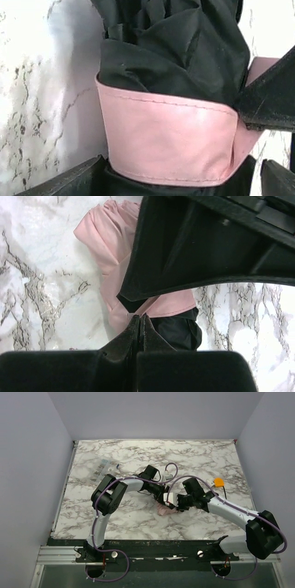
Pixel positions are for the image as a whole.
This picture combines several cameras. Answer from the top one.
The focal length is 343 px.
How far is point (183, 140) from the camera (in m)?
0.119
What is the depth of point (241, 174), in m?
0.137
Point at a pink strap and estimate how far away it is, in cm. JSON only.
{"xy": [167, 143], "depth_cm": 11.8}
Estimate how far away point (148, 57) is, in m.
0.115
